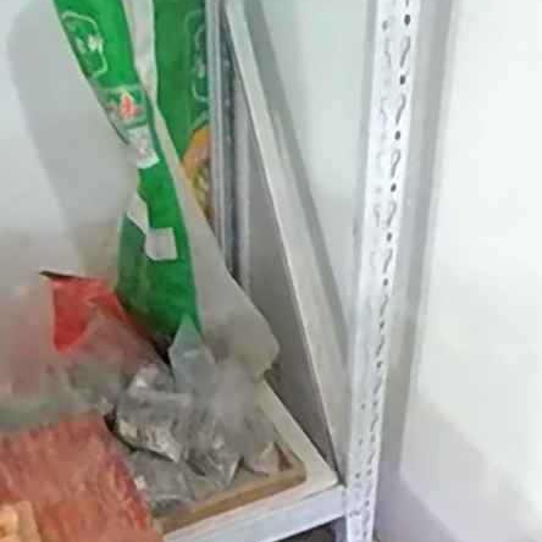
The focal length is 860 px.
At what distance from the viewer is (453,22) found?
929mm

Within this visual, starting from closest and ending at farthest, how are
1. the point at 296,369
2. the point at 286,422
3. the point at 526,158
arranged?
the point at 526,158 < the point at 286,422 < the point at 296,369

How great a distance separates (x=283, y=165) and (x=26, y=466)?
26.29 inches

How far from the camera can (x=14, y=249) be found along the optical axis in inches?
48.56

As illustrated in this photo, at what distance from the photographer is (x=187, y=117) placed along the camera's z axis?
1.33 meters

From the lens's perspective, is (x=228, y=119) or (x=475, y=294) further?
(x=228, y=119)

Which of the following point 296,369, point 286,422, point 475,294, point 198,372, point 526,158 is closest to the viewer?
point 526,158

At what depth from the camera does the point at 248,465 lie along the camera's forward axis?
117.1cm

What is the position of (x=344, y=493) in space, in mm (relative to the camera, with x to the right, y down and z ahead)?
(100, 303, 1151)

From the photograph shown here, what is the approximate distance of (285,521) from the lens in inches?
44.32

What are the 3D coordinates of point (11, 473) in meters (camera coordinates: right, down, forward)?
(-0.232, 0.181, 0.779)

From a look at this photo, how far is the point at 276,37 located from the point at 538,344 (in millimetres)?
627

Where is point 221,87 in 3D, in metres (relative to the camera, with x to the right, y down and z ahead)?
(-0.074, -0.279, 1.342)

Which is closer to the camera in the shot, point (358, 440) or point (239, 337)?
point (358, 440)

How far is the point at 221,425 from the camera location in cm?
114.9

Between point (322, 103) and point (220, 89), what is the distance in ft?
0.52

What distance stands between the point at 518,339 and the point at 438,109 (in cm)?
28.0

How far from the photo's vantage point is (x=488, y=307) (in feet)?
3.26

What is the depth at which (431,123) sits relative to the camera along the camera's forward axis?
102.3 centimetres

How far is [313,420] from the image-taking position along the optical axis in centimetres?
158.8

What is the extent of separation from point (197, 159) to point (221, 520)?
0.57 metres

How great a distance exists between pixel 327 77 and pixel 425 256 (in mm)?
377

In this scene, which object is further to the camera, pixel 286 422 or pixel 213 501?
pixel 286 422
